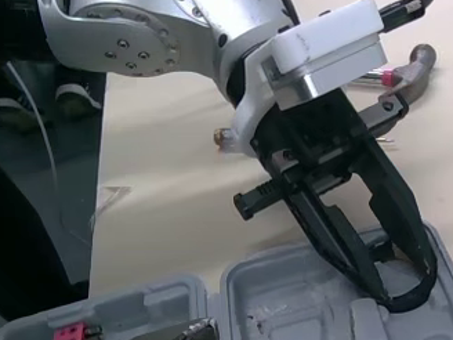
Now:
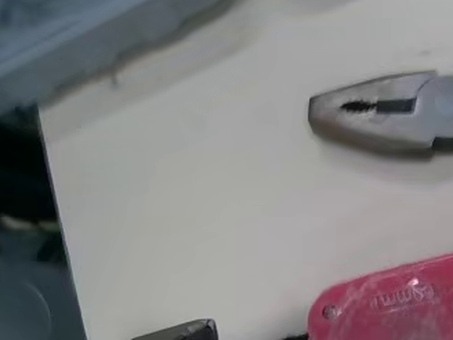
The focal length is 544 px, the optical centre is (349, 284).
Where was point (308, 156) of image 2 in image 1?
out of view
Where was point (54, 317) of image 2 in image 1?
out of view
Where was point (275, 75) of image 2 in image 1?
out of view
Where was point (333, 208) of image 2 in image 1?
out of view
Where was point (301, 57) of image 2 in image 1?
out of view
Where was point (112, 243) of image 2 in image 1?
out of view
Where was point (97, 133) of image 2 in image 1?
out of view
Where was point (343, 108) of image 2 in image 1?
out of view
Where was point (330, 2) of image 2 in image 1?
out of view
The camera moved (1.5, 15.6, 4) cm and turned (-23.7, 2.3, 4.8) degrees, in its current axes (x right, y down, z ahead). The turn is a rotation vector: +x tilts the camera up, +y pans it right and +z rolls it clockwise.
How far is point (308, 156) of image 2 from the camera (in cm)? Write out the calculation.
Match in image 1: out of view, so can't triangulate
Estimated depth ≈ 17.5 cm
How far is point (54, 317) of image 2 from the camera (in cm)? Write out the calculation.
Match in image 1: out of view, so can't triangulate
Estimated depth ≈ 27.1 cm
